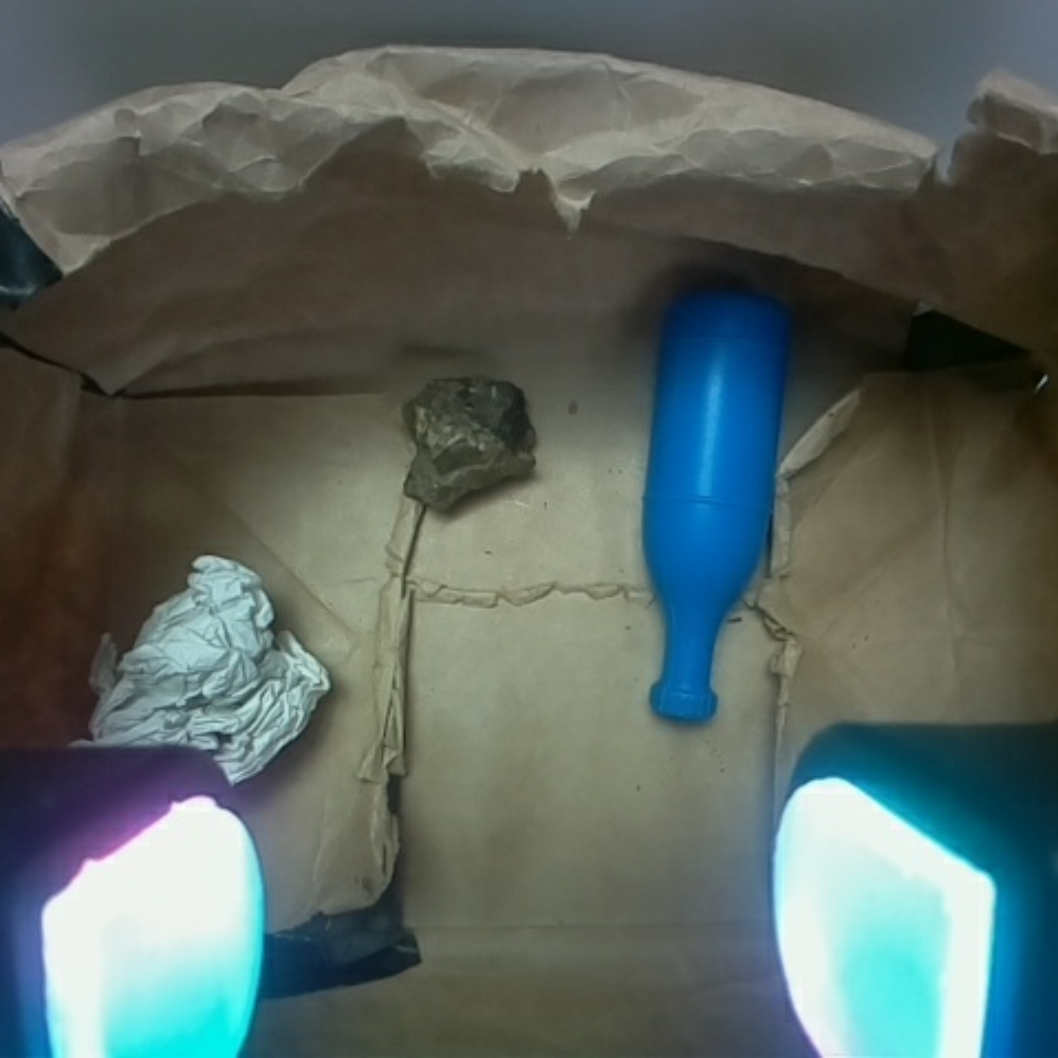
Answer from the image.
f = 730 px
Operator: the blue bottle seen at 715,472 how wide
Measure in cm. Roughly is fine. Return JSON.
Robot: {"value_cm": 3}
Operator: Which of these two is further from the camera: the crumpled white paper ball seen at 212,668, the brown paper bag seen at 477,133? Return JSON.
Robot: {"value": "crumpled white paper ball"}
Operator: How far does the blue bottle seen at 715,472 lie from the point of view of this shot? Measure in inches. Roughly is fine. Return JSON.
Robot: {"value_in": 7}
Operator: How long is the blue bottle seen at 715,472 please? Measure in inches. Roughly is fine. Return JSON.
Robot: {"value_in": 4}
